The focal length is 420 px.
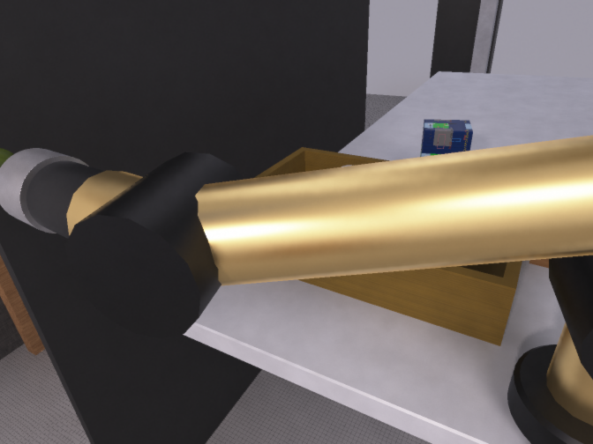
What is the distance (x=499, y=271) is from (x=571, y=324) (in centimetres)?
25.3

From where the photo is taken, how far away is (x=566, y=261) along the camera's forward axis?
31.6 centimetres

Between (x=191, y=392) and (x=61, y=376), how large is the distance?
0.44 meters

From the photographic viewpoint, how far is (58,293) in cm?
73.7

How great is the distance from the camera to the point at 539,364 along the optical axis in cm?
36.9

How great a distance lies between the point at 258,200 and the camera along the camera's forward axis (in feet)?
0.78

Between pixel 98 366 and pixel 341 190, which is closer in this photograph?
pixel 341 190

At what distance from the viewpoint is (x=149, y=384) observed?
1.00 meters

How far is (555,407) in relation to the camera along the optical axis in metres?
0.33

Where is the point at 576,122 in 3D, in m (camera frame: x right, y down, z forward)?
(0.692, -0.248, 1.046)

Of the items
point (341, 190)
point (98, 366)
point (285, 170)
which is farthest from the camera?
point (98, 366)

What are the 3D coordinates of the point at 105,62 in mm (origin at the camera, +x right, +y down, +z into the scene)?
(-334, -278, 724)

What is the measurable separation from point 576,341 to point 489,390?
131mm

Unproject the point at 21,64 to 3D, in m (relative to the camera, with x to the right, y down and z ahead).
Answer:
(-0.404, -0.231, 0.607)

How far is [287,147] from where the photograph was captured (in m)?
1.35

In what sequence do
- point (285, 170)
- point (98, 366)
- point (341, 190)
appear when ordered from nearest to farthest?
point (341, 190) → point (285, 170) → point (98, 366)

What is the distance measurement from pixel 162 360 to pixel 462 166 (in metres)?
0.98

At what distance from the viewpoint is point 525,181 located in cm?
21.2

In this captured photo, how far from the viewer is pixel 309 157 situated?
748mm

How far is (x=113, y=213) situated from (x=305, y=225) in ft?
0.33

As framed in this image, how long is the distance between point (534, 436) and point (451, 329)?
0.439 feet

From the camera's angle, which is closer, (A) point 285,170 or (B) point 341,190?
(B) point 341,190
